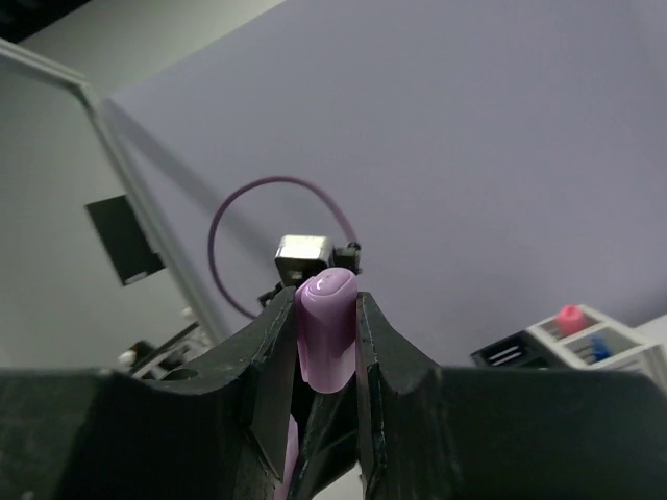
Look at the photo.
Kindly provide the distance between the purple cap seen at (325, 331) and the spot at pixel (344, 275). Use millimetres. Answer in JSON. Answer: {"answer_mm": 19}
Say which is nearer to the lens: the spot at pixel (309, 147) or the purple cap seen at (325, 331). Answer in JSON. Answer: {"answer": "purple cap seen at (325, 331)"}
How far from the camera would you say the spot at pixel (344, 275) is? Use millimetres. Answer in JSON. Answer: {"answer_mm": 136}
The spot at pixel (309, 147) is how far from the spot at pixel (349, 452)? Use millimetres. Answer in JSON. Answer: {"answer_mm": 637}
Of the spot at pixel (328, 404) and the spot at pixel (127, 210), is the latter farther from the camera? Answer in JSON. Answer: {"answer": true}
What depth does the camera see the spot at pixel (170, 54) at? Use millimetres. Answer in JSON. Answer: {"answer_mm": 2362}
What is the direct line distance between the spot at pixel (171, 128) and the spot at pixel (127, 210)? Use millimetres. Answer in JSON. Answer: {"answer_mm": 304}
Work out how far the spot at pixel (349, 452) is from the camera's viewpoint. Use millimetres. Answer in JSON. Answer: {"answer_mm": 285}
